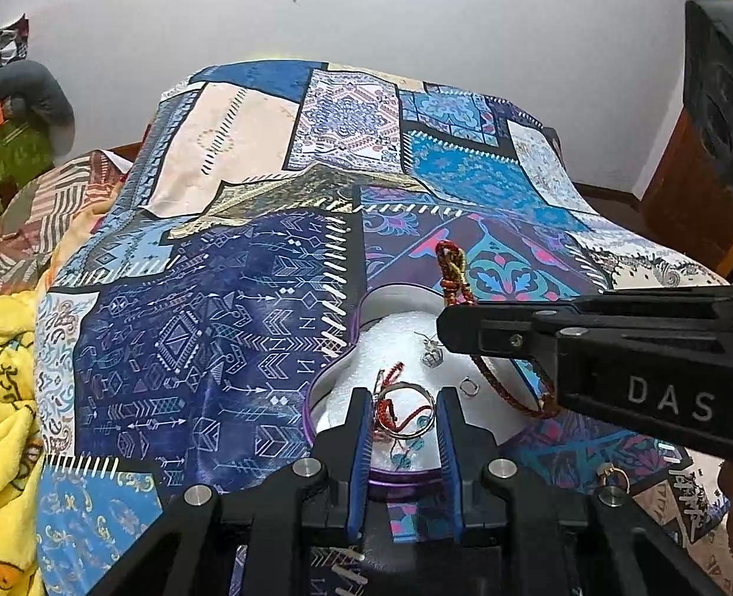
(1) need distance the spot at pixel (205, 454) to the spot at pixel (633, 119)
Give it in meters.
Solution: Close to 2.173m.
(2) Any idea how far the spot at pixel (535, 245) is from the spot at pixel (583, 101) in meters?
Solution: The distance is about 1.625m.
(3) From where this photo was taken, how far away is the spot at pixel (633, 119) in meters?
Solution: The camera is 1.359m from the spot at pixel (633, 119).
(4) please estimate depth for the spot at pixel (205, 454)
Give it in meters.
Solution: Maybe 0.138m.
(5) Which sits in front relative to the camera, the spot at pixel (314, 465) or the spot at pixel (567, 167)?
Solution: The spot at pixel (314, 465), by the look of it.
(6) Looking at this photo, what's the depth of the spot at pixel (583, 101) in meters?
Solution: It's 1.296m away.
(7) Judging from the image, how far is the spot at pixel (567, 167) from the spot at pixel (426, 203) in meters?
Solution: It comes to 1.736m.
